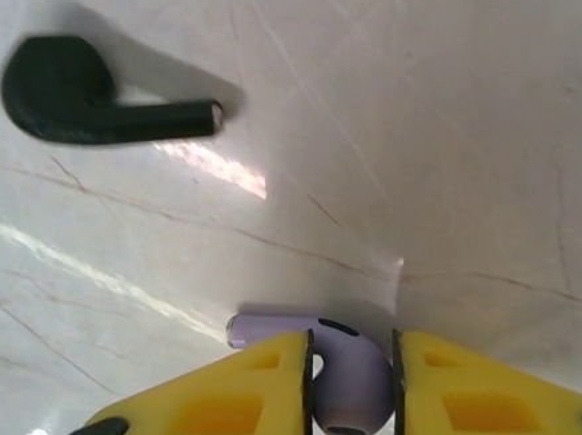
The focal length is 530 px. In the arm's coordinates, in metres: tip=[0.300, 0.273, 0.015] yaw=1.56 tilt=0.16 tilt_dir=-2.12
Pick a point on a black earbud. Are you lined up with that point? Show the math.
Black earbud: at (84, 96)
Going straight down, the gripper lands at: (352, 361)
Error right in the image ≈ -0.040 m
Error up in the image ≈ 0.049 m
Image right, in the arm's axes = (cos(yaw), sin(yaw)) = (cos(1.56), sin(1.56)) = (0.011, 1.000)
Image up, in the arm's axes = (-sin(yaw), cos(yaw)) = (-1.000, 0.011)
Move = error right · image right + error up · image up = -0.040 · (0.011, 1.000) + 0.049 · (-1.000, 0.011) = (-0.049, -0.039) m
Goal = tip + move = (0.300, 0.273) + (-0.049, -0.039) = (0.251, 0.234) m
Length of the move = √((-0.049)² + (-0.039)²) = 0.063 m
Lined up (within 0.02 m)? 0.063 ≥ 0.02, so no
